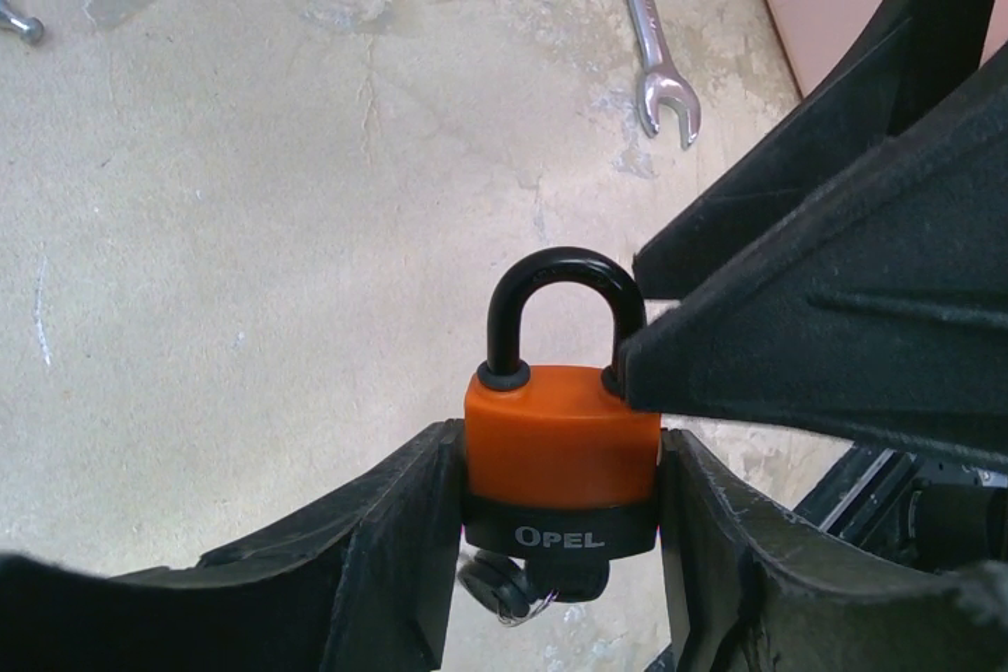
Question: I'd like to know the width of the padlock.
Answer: 4.0 cm.

